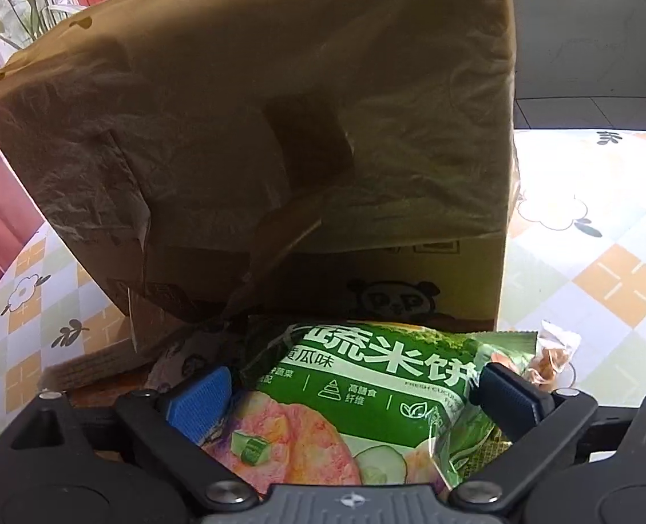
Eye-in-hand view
Given the lined cardboard box at [299, 116] and the checked tablecloth at [642, 288], the farther one from the lens is the checked tablecloth.
Comparing how far the spot at [553, 83] and the spot at [513, 183] are from the camera, the nearer is the spot at [513, 183].
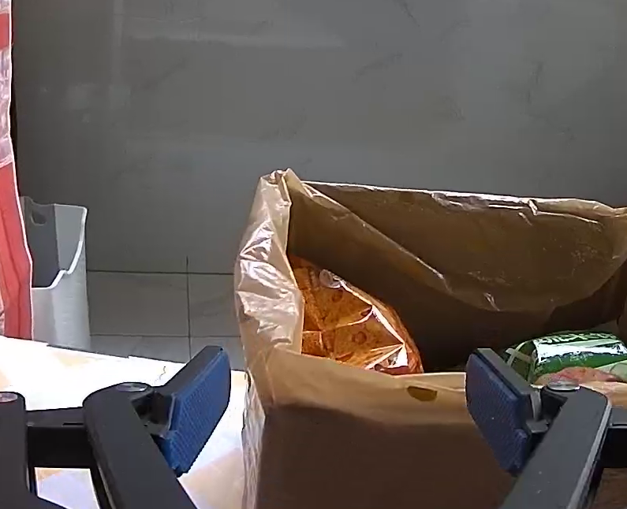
Given the spot at [2, 131] and the spot at [151, 23], the farther one from the lens is the spot at [151, 23].
Comparing how far the spot at [295, 352] and the spot at [596, 300] are from the camera, the nearer is the spot at [295, 352].
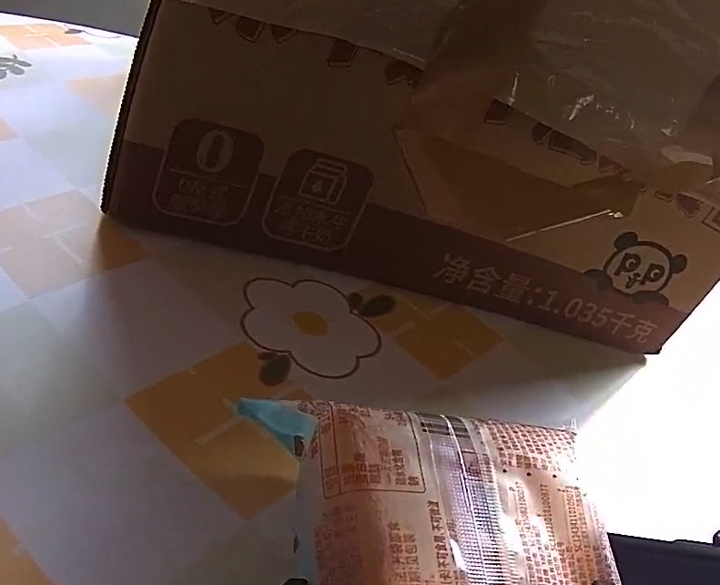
Given the orange printed snack packet at [462, 574] and the brown cardboard box at [462, 91], the farther one from the lens is the brown cardboard box.
Comparing how far the spot at [615, 171] and the spot at [139, 395] are from the camera, the nearer is the spot at [139, 395].
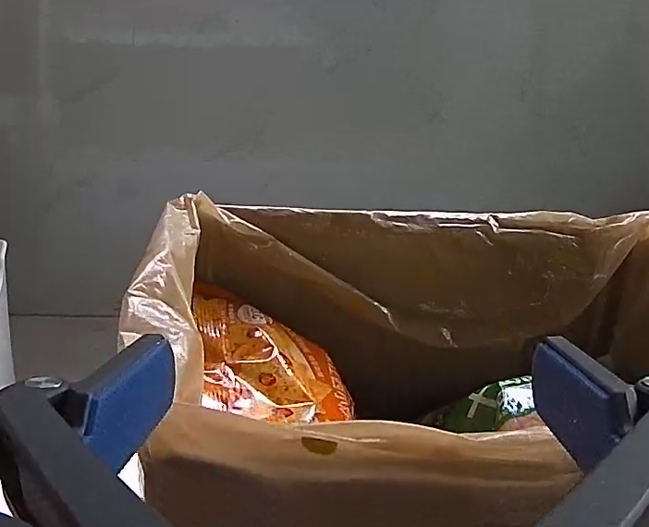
Given the brown plastic bag at [459, 288] and the spot at [140, 400], the farther one from the lens is the brown plastic bag at [459, 288].
Comparing how far the spot at [102, 188] and the orange snack bag at [264, 372] are from the camera, the nearer is the orange snack bag at [264, 372].
